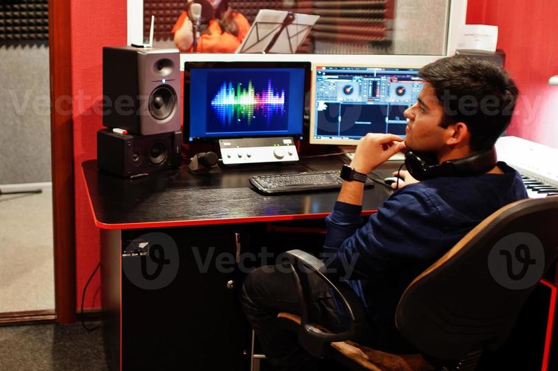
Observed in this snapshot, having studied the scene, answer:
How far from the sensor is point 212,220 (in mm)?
2055

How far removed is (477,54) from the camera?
2923mm

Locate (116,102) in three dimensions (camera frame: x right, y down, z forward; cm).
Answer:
(-63, -32, 248)

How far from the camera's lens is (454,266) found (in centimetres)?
159

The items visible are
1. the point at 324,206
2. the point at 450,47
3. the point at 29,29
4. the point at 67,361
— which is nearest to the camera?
the point at 324,206

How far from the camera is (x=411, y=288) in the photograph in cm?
165

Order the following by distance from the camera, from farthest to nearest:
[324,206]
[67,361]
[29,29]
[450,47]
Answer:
1. [29,29]
2. [450,47]
3. [67,361]
4. [324,206]

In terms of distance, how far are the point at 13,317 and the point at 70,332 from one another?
28cm

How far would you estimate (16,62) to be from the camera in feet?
14.1

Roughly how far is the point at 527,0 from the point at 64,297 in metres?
2.44

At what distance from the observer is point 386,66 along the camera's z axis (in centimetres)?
275

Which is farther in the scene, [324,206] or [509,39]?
[509,39]

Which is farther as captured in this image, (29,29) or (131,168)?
(29,29)

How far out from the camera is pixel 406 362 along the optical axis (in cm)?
190

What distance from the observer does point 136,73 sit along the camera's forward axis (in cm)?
237

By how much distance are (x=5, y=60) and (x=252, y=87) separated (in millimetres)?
2411

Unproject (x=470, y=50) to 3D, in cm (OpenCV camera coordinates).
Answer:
(84, -60, 298)

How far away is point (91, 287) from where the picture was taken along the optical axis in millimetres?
2998

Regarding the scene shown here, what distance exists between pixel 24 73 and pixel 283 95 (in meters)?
2.41

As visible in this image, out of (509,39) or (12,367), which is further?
(509,39)

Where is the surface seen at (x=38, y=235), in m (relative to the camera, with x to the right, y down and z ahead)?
(-1.45, 0.30, 3.87)

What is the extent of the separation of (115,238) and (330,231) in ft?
2.36

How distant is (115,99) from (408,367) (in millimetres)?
1409
